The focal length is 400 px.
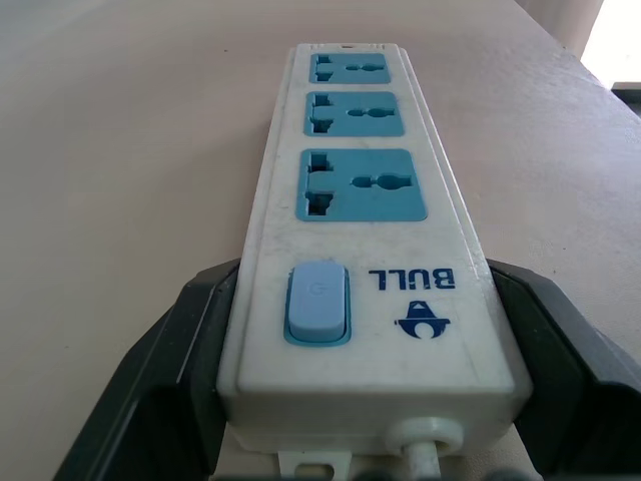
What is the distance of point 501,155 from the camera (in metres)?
0.179

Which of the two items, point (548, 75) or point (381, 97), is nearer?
point (381, 97)

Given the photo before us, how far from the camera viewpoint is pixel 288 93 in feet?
0.507

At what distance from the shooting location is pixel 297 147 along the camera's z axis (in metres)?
0.126

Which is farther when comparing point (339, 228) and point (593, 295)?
point (593, 295)

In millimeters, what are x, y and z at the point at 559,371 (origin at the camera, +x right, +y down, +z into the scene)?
(38, 21, 63)

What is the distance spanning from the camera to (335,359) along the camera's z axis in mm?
71

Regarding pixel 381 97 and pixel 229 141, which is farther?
pixel 229 141

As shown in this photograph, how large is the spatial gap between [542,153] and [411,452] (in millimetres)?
158

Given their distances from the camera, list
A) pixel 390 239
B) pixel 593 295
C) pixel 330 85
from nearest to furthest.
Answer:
pixel 390 239, pixel 593 295, pixel 330 85

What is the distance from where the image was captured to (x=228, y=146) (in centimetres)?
18.3

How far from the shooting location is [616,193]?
0.158 meters

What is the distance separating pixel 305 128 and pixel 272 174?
28 millimetres

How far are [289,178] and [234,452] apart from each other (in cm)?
7.1

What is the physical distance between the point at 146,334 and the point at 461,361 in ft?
0.182

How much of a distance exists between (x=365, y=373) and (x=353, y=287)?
20mm

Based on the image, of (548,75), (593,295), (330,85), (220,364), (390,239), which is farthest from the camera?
(548,75)

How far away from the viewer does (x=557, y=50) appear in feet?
0.883

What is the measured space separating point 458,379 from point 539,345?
0.016 metres

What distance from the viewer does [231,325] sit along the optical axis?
78mm

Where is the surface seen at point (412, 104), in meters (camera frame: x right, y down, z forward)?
(0.034, -0.051, 0.145)

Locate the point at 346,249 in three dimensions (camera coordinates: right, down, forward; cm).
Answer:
(0.6, 0.2, 9.2)

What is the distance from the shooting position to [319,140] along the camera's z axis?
0.129 metres
